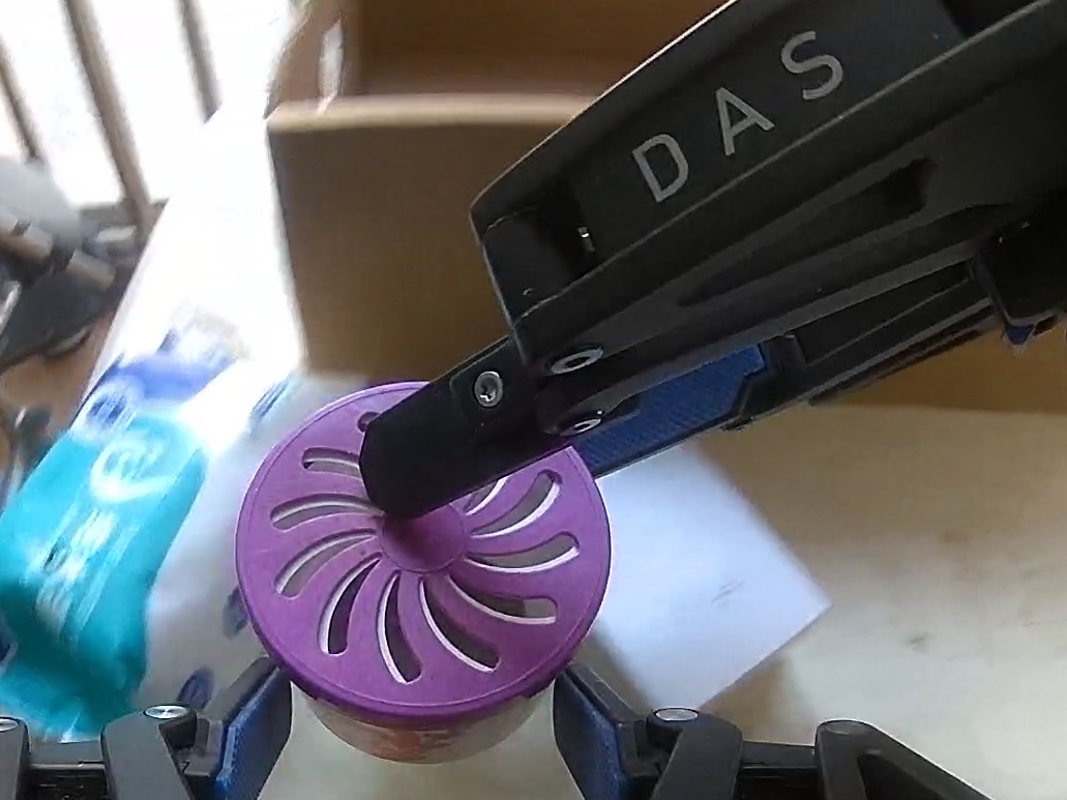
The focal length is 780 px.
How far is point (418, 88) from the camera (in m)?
0.397
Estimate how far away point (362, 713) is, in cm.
11.2
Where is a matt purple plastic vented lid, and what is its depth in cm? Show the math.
Position in the image: (435, 620)
Edge pixels: (246, 493), (584, 635)
Span in pixels = sqrt((584 - 246)^2 + (635 - 493)^2) = 367 px
True span: about 6.1 cm
Depth = focal length * true span / span in pixels = 780 * 6.1 / 367 = 13.0 cm
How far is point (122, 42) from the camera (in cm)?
68.0
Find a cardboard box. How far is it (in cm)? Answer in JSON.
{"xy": [464, 18], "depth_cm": 36.1}
